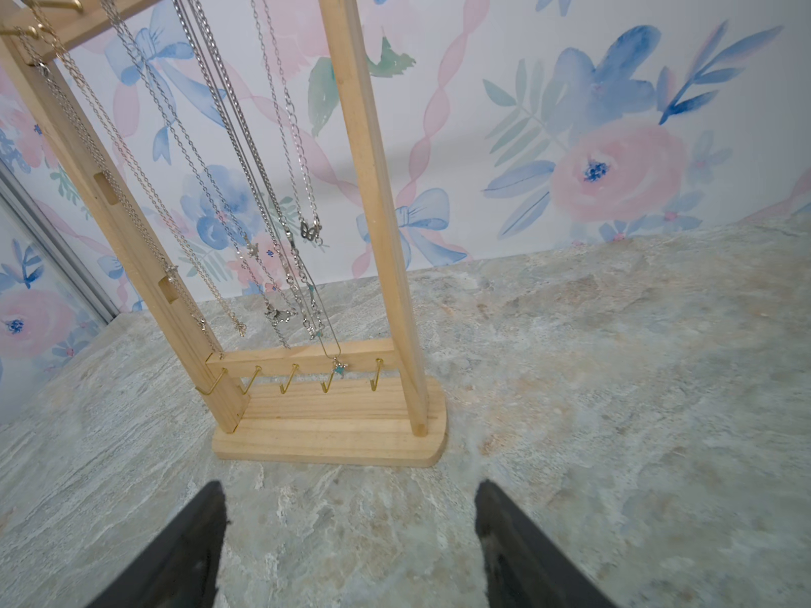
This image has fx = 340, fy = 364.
Would a 30cm advance of the TCP along its approach vector fall short of the stand at (364, 157)?
[A] No
[B] Yes
A

The stand at (364, 157) — how much sideways and how much up or down to line up?
[A] right: 0.3cm / down: 7.1cm
[B] right: 0.3cm / up: 7.1cm
B

